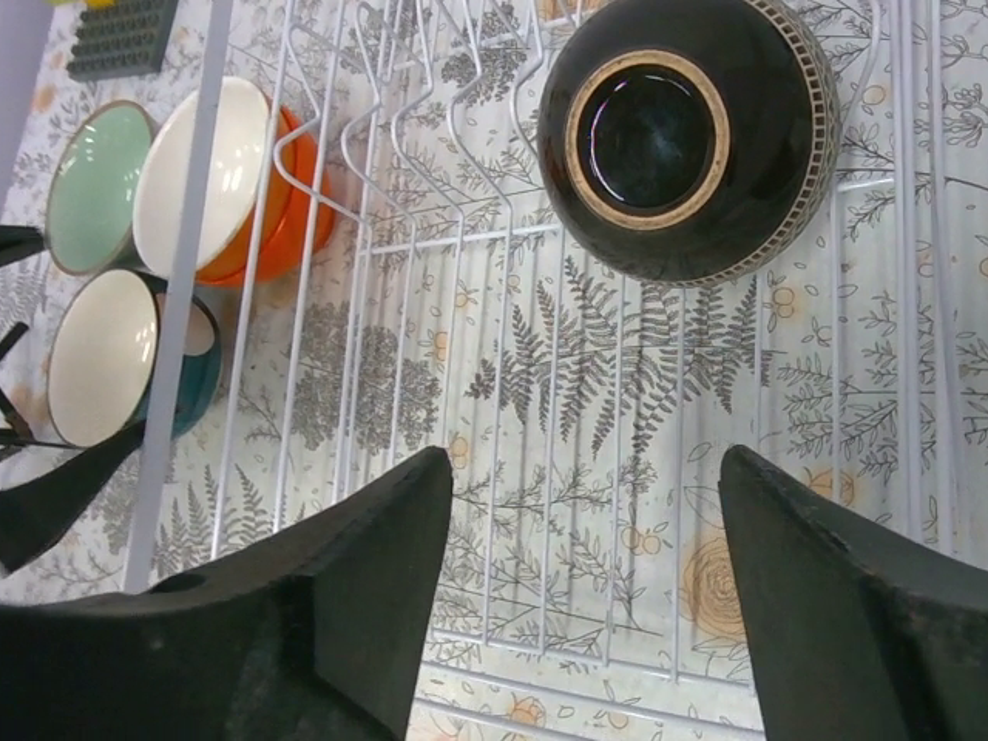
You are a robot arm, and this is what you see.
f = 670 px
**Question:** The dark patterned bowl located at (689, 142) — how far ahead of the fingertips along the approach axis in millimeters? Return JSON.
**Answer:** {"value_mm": 102}

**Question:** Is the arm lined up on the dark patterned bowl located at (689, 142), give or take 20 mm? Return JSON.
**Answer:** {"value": false}

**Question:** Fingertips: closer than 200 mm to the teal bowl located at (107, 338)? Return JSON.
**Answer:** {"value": false}

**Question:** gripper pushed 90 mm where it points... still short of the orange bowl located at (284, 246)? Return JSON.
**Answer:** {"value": true}

